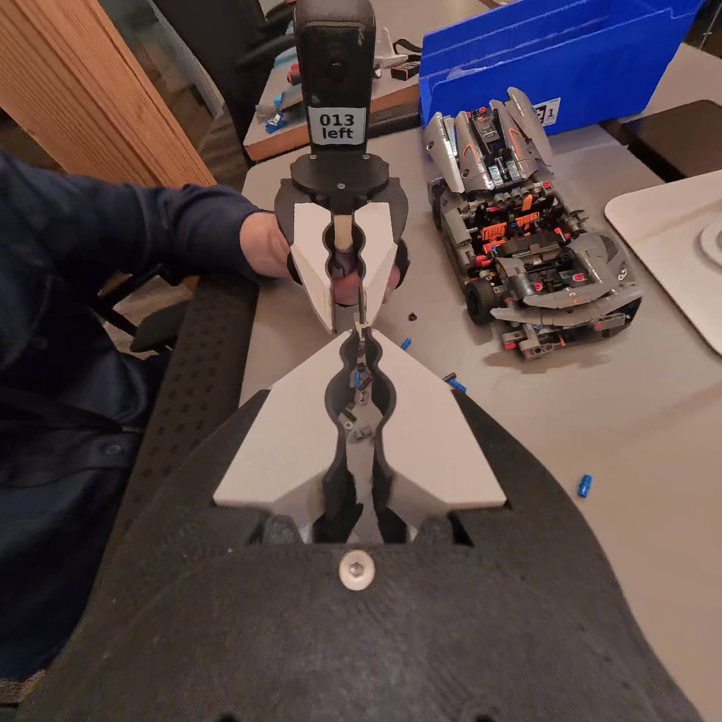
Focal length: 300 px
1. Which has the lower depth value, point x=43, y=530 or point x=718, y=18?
point x=43, y=530
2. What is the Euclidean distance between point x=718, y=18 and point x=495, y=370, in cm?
about 305.2 centimeters
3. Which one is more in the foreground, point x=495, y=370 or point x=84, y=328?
point x=495, y=370
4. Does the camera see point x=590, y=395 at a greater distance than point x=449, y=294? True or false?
false
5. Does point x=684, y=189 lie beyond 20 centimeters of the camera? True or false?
true
